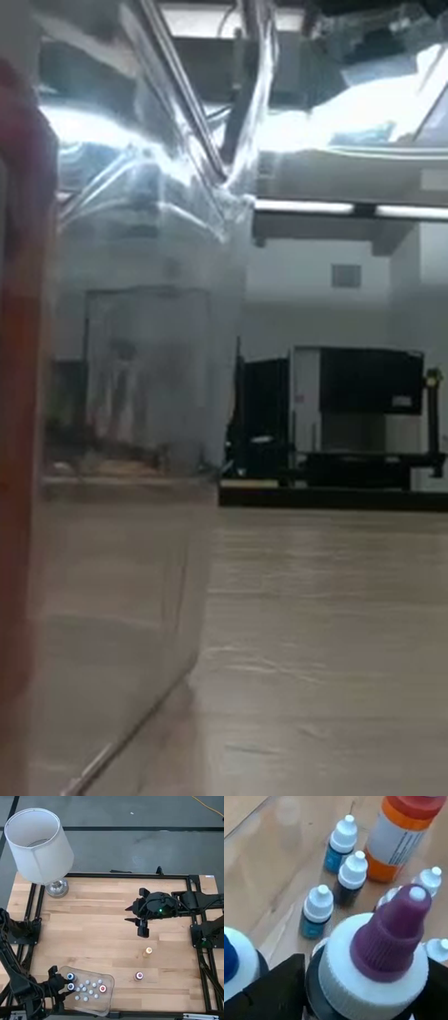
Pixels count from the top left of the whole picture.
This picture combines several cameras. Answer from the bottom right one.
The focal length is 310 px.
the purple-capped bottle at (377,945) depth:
0.069 m.
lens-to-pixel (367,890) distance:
0.237 m.
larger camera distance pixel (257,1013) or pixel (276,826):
Pixel (276,826).
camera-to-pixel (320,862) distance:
0.240 m.
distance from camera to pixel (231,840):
0.233 m.
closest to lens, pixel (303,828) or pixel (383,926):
Pixel (383,926).
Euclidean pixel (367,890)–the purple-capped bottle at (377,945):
0.170 m.
